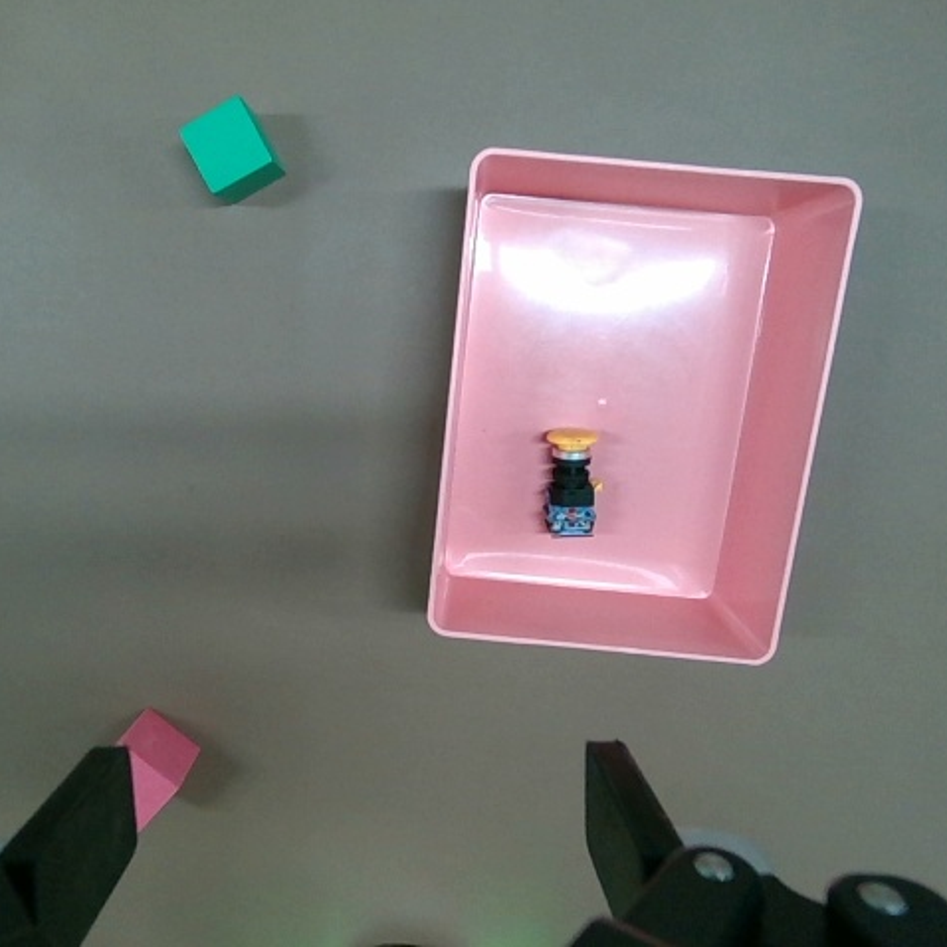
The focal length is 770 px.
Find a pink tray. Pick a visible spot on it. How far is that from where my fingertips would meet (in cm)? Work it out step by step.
Where the fingertips would meet: pixel (360, 753), depth ≈ 16.4 cm
Pink tray: pixel (650, 304), depth ≈ 57.1 cm
Forward = object depth - fingertip depth = 57.1 - 16.4 = 40.7 cm
Right of the fingertips ≈ 19.0 cm
Down from the fingertips ≈ -18.7 cm
Total distance = √(forward² + right² + down²) = √(40.7² + 19.0² + (-18.7)²) = 48.7 cm
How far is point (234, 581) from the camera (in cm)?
63.5
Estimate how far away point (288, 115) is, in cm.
55.9
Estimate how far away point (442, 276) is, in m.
0.58
